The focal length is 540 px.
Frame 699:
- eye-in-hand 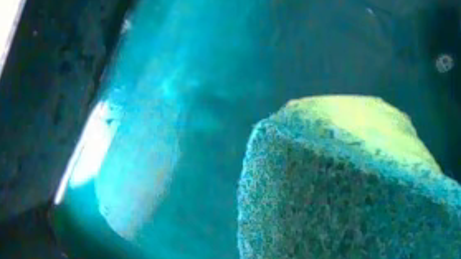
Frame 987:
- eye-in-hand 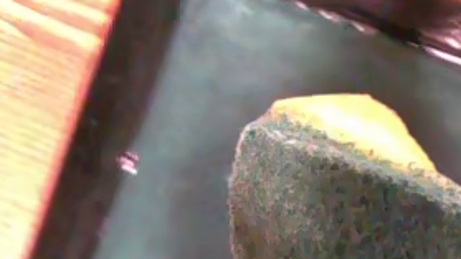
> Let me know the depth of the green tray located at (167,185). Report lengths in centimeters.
23.8 cm
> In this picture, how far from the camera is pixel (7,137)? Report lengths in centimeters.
25.4 cm
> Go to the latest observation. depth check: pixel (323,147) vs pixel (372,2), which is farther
Pixel (372,2)
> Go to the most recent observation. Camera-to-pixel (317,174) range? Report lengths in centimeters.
7.4 cm
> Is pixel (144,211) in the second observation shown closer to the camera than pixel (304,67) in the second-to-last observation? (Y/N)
N
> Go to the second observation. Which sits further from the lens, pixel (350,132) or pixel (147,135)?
Pixel (147,135)
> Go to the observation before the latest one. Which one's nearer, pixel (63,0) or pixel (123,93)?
Pixel (63,0)
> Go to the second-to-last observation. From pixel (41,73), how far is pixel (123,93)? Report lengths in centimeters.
3.0 cm
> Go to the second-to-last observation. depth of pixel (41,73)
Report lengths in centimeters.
17.6 cm
